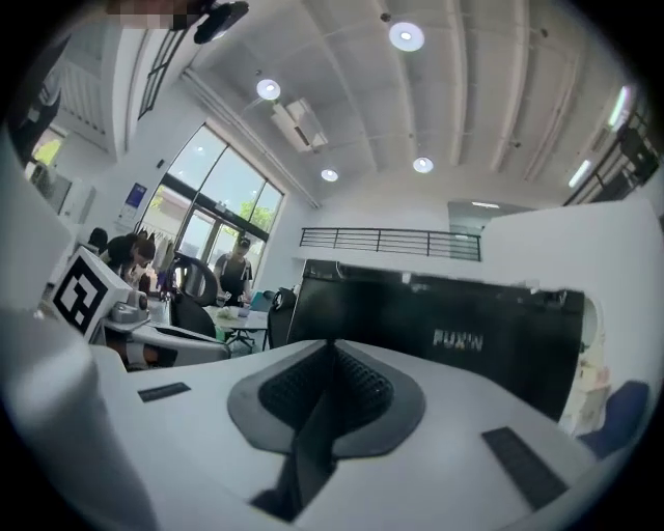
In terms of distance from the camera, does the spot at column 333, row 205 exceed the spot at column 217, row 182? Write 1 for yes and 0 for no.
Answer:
1
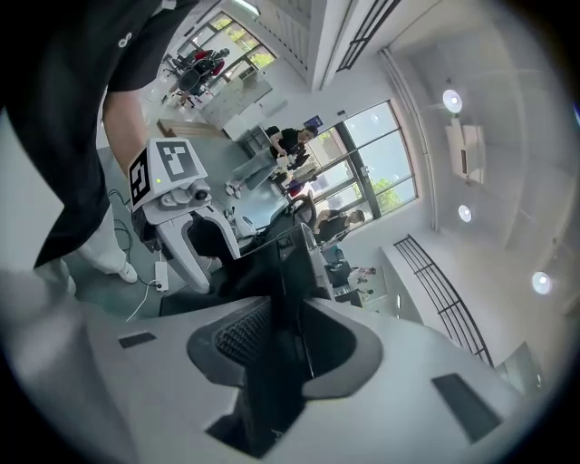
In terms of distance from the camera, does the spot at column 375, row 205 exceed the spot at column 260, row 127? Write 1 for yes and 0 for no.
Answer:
1
